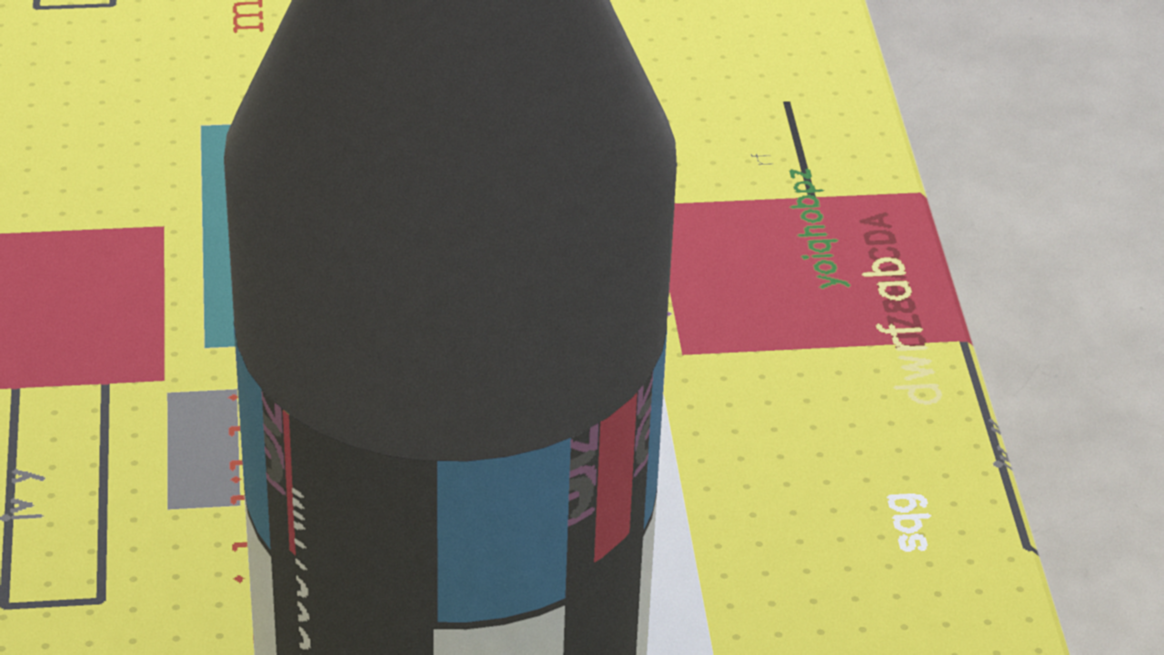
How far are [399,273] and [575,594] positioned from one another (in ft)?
0.274

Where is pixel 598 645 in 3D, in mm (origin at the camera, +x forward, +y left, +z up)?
(539, -3, -58)

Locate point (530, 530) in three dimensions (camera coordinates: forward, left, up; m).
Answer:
(0.508, 0.009, -0.035)

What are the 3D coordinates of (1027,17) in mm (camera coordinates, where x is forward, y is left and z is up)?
(2022, -303, 211)

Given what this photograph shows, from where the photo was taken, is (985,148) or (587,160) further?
(985,148)

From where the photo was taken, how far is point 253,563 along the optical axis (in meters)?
0.545

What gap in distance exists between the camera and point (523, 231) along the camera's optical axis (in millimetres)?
469

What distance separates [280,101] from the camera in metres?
0.476

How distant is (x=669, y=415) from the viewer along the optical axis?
2.379 ft

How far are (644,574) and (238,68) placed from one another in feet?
1.059

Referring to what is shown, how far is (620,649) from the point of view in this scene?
548 millimetres

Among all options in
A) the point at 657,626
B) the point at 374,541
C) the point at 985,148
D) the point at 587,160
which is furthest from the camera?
the point at 985,148

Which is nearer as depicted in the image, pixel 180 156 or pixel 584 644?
pixel 584 644

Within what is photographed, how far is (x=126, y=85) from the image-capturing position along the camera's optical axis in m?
0.821

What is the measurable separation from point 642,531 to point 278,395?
76mm

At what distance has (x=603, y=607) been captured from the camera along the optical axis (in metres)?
0.534

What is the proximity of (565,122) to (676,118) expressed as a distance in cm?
35.1

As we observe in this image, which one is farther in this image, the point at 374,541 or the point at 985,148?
the point at 985,148

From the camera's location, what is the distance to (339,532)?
1.674 feet

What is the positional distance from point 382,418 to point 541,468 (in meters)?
0.029

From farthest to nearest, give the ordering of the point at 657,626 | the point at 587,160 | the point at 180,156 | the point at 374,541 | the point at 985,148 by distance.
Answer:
the point at 985,148, the point at 180,156, the point at 657,626, the point at 374,541, the point at 587,160

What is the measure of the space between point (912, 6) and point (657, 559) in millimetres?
1383

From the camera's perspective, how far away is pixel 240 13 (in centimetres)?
84.8
